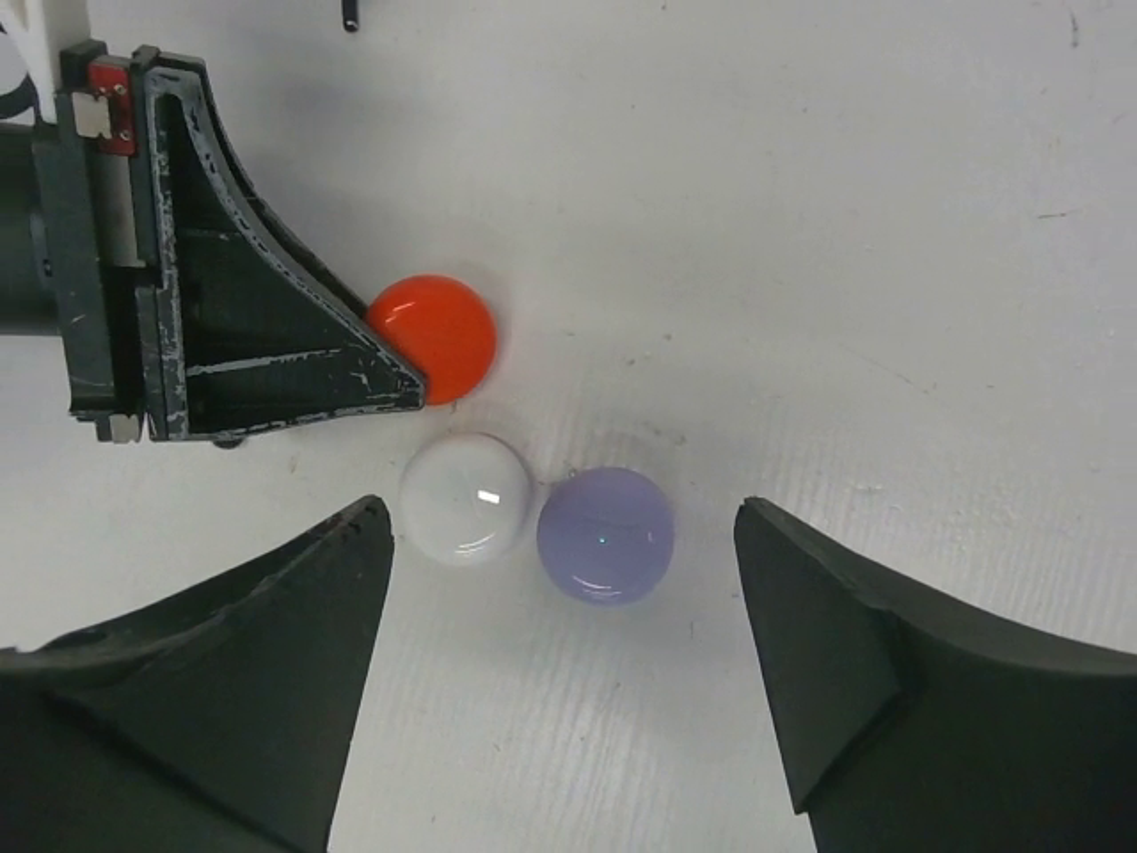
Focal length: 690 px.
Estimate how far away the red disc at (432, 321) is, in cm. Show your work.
Physical size ≈ 4.4 cm
Opposite edges: (402, 281), (478, 382)
Size in the image = √((478 − 402)² + (382 − 281)²) = 126 px
Depth = focal length × physical size ÷ size in the image = 690 × 4.4 ÷ 126 = 24.1 cm
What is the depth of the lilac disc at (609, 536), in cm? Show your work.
Physical size ≈ 4.8 cm
Opposite edges: (537, 536), (674, 536)
Size in the image = 674 − 537 = 137 px
Depth = focal length × physical size ÷ size in the image = 690 × 4.8 ÷ 137 = 24.2 cm
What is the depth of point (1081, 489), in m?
0.239
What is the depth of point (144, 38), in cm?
30.4
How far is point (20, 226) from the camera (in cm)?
16.7
